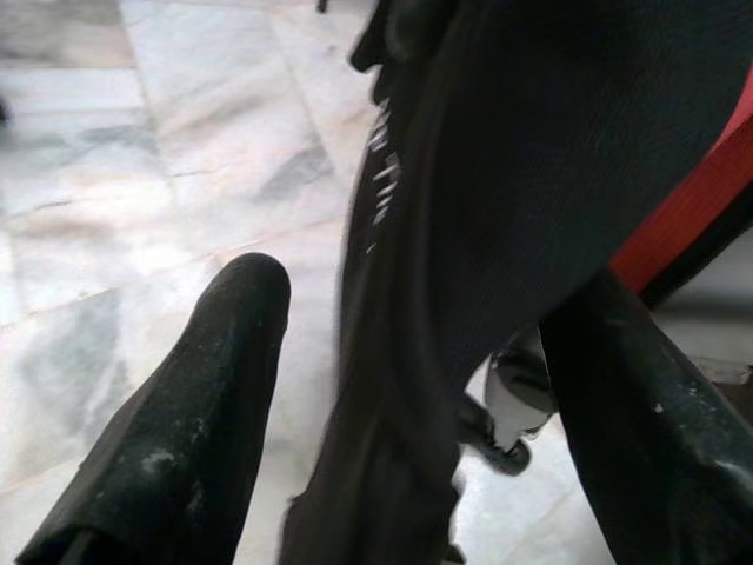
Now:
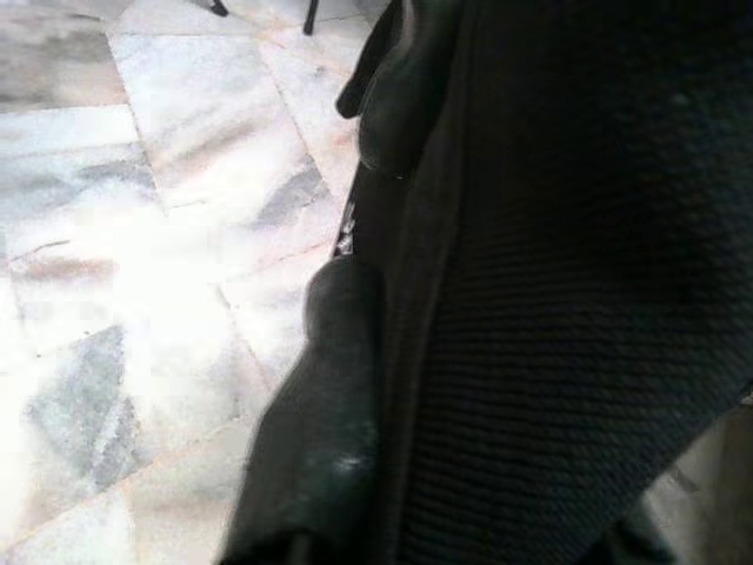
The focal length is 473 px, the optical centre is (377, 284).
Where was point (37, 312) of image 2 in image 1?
[34, 270]
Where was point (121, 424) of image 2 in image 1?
[114, 386]
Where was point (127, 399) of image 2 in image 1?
[121, 362]
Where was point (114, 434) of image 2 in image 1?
[106, 396]
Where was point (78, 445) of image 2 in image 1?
[69, 404]
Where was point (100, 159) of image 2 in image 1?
[105, 123]
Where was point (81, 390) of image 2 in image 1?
[75, 350]
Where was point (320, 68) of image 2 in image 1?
[332, 47]
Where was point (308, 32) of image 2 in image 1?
[322, 10]
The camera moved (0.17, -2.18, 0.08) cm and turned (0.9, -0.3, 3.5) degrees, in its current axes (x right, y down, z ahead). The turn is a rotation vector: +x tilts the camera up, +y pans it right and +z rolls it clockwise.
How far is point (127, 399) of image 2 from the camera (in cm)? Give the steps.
Same point in image 1: (121, 362)
Lens distortion: small
With the camera's turn undone = (121, 362) rotated by (-0.9, 0.3, -3.5) degrees = (129, 385)
Parallax in y = 385 - 399 = -14 px
Pixels from centre = 385 - 284 = 101 px
Depth = (focal length * move down - pixels from centre * move ahead) / parallax = (473 * (-2.18) - 101 * 0.08) / (-14) = (-1031.14 - 8.08) / (-14) = -1039.22 / (-14) = 74.2 cm
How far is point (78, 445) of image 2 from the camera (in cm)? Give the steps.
Same point in image 1: (69, 404)
Lens distortion: small
With the camera's turn undone = (69, 404) rotated by (-0.9, 0.3, -3.5) degrees = (79, 430)
Parallax in y = 430 - 445 = -15 px
Pixels from centre = 430 - 284 = 146 px
Depth = (focal length * move down - pixels from centre * move ahead) / parallax = (473 * (-2.18) - 146 * 0.08) / (-15) = (-1031.14 - 11.68) / (-15) = -1042.82 / (-15) = 69.5 cm
